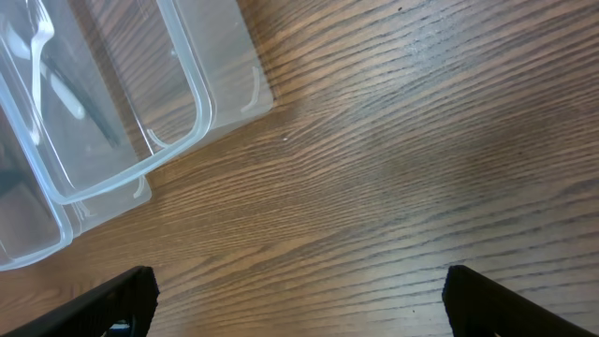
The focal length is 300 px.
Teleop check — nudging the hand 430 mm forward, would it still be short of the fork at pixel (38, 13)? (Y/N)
N.
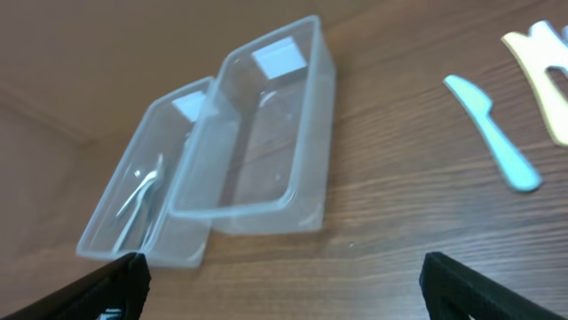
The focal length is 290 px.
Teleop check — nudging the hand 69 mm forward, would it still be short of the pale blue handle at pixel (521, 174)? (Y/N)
Y.
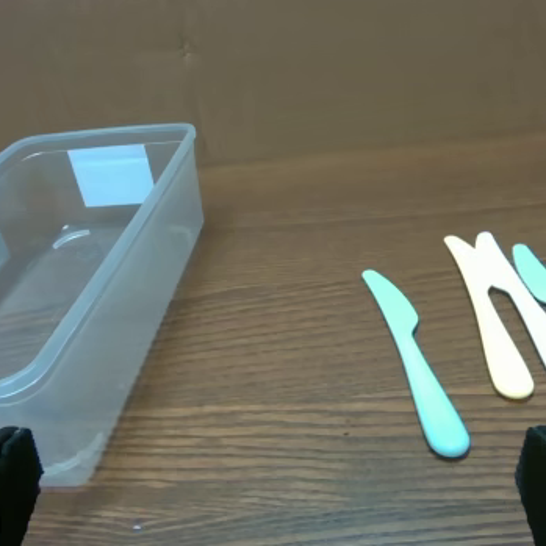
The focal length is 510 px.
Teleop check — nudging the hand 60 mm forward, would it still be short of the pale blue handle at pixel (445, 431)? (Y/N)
Y.
